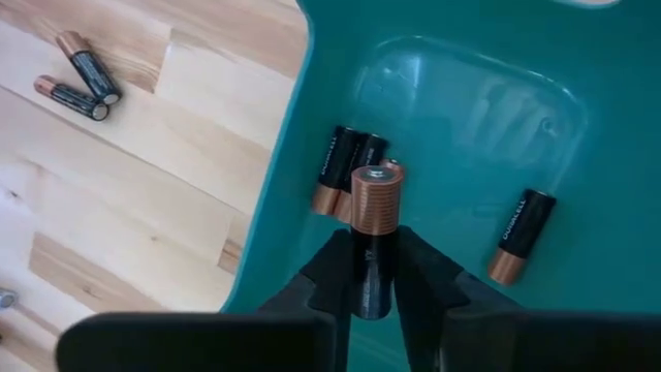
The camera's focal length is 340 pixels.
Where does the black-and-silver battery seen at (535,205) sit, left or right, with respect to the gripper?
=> right
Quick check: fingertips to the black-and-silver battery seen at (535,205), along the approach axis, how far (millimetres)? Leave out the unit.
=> 49
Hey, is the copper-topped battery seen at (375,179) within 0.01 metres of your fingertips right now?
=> no
